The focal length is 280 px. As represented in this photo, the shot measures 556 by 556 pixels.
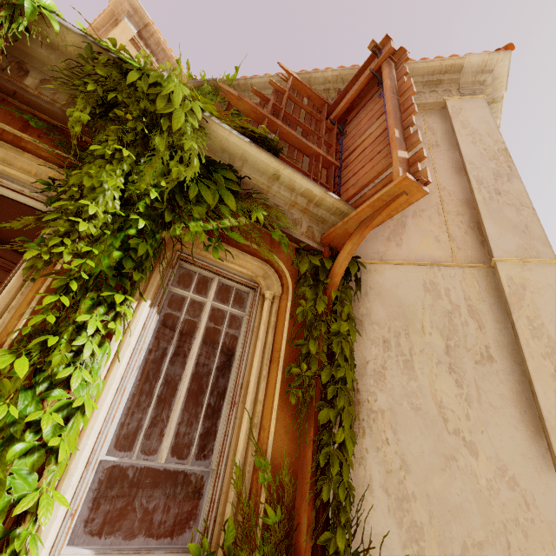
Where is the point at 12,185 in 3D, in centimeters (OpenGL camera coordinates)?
(-246, 86, -258)

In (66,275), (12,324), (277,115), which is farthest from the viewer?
(277,115)

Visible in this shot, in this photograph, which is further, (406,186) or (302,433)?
(406,186)

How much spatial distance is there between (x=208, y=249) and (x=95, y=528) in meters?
4.72

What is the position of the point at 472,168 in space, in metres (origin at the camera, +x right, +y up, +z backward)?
(3.06, 1.72, -4.38)

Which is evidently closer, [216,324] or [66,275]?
[66,275]

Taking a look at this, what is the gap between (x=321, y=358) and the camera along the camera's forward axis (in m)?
3.11

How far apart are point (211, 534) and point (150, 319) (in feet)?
6.40

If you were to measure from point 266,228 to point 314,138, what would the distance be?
7.29 feet

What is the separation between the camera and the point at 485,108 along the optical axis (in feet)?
16.8

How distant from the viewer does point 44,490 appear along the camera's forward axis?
1.75 m

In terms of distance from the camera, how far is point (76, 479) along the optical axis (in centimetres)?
206

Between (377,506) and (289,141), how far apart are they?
4747mm

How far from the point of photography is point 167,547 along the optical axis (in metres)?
2.29

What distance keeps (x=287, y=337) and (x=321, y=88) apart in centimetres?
558

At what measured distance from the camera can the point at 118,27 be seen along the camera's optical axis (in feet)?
26.6

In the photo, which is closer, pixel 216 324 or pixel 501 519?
pixel 501 519

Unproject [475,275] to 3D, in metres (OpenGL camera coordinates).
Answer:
(2.55, 0.03, -3.59)

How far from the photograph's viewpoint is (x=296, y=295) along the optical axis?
137 inches

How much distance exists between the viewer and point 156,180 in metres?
2.71

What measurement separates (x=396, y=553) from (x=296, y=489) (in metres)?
0.94

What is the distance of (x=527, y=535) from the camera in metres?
2.32

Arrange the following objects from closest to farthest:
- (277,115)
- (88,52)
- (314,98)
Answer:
(88,52), (277,115), (314,98)
